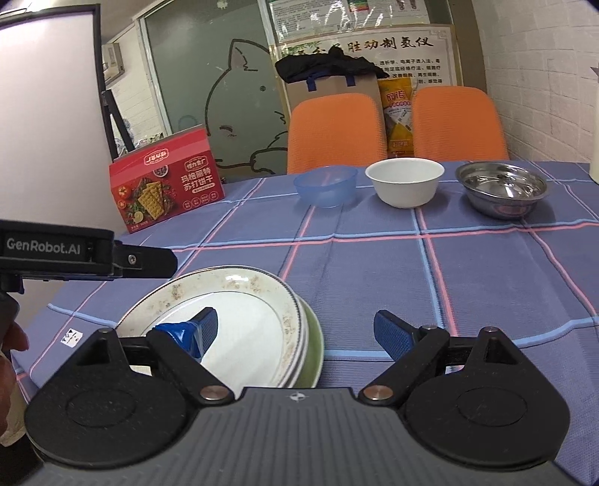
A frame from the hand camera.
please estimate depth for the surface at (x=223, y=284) It's roughly 25.6 centimeters from the lens.
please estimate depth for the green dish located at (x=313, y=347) It's roughly 18.0 centimeters from the lens.
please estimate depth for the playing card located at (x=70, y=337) It's roughly 26.1 centimeters from the lens.
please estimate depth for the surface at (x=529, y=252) It's roughly 22.8 centimeters from the lens.
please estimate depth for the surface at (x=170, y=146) It's roughly 50.6 centimeters from the lens.
